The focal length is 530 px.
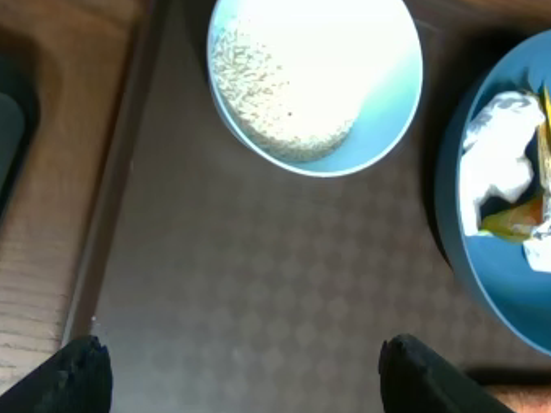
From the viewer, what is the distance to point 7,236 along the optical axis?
0.847 feet

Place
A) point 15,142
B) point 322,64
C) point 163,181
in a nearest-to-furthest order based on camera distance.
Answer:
1. point 15,142
2. point 163,181
3. point 322,64

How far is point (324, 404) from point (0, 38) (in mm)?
270

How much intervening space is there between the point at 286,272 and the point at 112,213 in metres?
0.104

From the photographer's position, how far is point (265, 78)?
0.285m

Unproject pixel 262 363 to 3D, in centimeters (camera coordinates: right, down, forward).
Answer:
(-0.8, 8.9, 30.5)

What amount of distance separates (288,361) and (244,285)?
0.052 m

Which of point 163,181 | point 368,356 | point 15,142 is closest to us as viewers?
point 15,142

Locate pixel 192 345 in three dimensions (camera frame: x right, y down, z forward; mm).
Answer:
(-46, 76, 291)

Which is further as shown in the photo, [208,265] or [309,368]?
[309,368]

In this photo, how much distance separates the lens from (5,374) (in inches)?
10.17

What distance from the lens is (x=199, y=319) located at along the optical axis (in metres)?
0.292

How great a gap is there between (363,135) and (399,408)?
0.742 ft

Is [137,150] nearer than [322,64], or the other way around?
[137,150]

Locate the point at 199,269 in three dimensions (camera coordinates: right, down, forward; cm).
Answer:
(-4.3, 3.4, 29.2)

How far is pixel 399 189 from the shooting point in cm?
33.7

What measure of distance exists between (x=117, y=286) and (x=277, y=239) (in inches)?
3.65

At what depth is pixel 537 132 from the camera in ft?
1.093

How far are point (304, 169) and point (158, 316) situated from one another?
11.1 centimetres

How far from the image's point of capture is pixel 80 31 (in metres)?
0.270

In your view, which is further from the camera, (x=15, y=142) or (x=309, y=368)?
(x=309, y=368)

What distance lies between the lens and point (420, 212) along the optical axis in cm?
34.2

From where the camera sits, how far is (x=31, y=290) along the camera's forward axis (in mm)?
262
